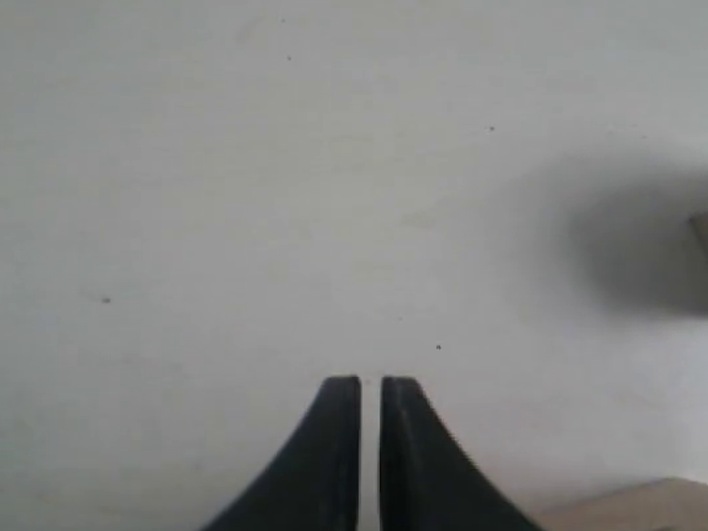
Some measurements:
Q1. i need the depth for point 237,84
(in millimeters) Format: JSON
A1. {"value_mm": 180}

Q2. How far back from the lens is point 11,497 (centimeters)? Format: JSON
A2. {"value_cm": 15.4}

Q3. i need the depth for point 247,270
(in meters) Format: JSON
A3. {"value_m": 0.174}

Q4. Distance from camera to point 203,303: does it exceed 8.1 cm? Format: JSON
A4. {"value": true}

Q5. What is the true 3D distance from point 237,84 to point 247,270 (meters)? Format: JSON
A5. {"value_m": 0.052}

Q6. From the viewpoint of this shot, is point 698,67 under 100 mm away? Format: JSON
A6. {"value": false}

